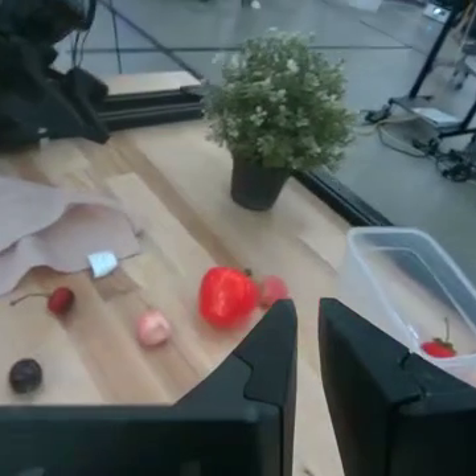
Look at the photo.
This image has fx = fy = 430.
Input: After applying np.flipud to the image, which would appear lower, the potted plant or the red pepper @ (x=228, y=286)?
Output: the potted plant
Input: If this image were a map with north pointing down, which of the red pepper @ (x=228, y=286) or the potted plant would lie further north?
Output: the red pepper
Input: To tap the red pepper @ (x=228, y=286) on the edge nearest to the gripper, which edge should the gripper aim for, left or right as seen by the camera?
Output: right
